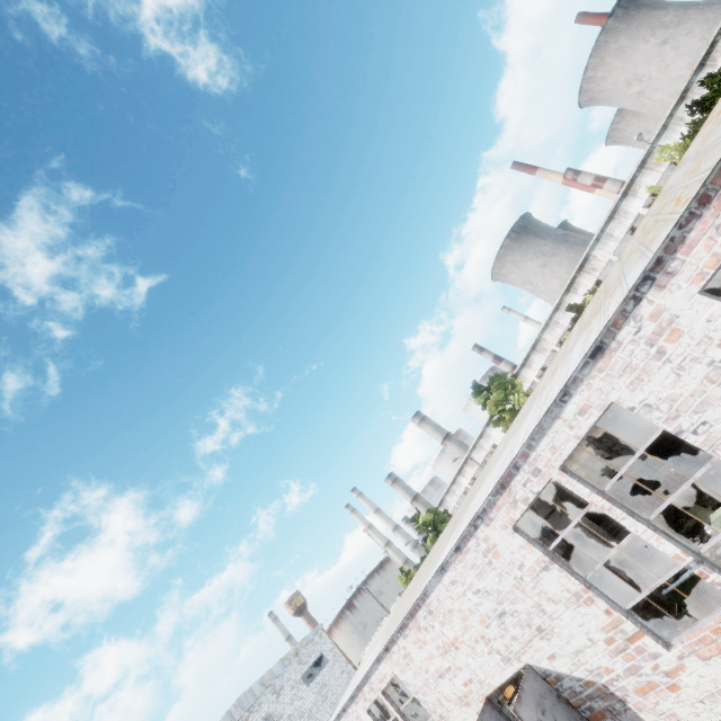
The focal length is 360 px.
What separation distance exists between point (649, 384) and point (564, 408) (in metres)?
1.34

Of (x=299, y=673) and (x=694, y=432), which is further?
(x=299, y=673)

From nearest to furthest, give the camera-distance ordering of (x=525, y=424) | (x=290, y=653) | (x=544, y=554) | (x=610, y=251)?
1. (x=544, y=554)
2. (x=525, y=424)
3. (x=610, y=251)
4. (x=290, y=653)

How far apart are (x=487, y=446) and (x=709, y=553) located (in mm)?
40395

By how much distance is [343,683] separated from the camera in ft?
115

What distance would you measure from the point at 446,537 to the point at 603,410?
824 centimetres

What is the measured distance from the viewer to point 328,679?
34.9 meters

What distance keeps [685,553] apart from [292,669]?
134ft

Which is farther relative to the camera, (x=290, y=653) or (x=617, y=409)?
(x=290, y=653)

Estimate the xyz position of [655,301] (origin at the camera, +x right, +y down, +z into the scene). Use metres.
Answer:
(4.51, -0.90, 5.52)

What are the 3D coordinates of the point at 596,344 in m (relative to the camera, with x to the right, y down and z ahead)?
(4.02, -0.28, 6.14)

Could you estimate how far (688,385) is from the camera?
5512 mm

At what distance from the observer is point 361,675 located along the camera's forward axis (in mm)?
14758

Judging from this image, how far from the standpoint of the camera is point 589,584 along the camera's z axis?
736 cm

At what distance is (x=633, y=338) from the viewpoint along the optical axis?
228 inches

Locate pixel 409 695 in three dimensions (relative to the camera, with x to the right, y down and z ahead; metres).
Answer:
(5.22, 35.71, 38.41)

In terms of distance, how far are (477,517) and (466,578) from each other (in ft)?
6.41

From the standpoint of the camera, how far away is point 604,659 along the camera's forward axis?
293 inches

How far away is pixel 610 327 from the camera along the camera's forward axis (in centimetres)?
596

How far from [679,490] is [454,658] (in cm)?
800

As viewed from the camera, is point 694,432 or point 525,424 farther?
point 525,424

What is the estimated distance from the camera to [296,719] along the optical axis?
105ft

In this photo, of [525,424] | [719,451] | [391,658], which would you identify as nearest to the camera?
[719,451]
